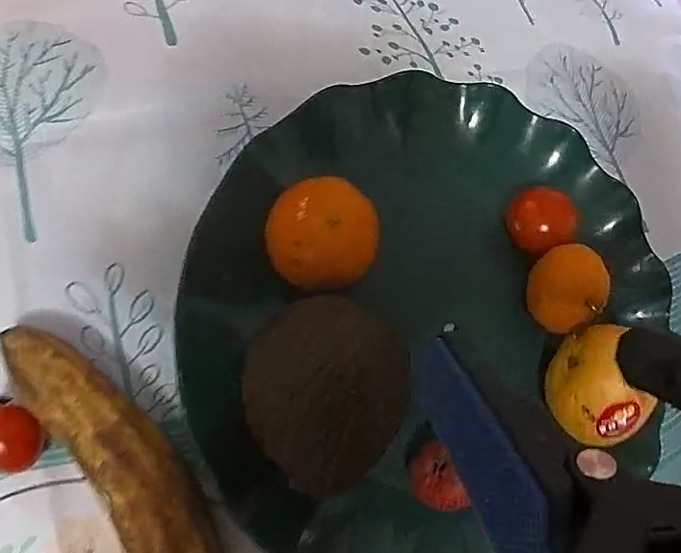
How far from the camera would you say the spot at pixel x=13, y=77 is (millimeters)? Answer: About 250 mm
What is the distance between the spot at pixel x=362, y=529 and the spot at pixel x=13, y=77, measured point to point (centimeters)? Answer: About 26.6 cm
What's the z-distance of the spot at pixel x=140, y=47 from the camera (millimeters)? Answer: About 273 mm
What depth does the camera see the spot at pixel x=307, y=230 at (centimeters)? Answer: About 22.6 cm
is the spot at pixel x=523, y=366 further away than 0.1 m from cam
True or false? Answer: True
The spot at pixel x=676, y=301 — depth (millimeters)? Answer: About 311 mm
